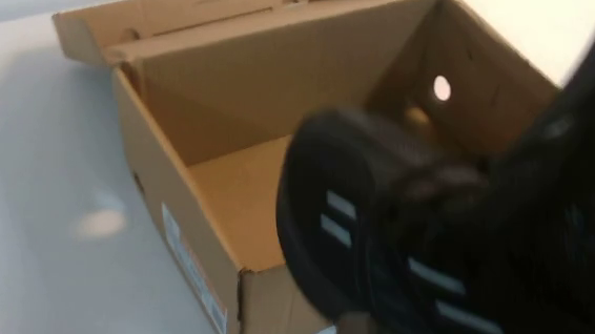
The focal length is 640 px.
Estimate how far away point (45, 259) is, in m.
0.512
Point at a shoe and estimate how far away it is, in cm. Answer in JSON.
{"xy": [512, 308], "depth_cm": 22.0}
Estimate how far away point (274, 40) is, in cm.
53.7
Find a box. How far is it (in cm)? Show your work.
Pixel: (221, 65)
Edge pixels: (143, 196), (478, 19)
Size in pixels = sqrt((478 - 143)^2 + (196 - 19)^2) = 379 px
True size: about 33.0 cm
Distance = focal length * true size / size in pixels = 640 * 33.0 / 379 = 55.7 cm
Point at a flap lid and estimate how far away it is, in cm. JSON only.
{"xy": [89, 29], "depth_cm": 53.9}
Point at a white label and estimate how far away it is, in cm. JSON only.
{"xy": [183, 252], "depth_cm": 48.1}
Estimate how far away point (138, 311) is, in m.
0.494
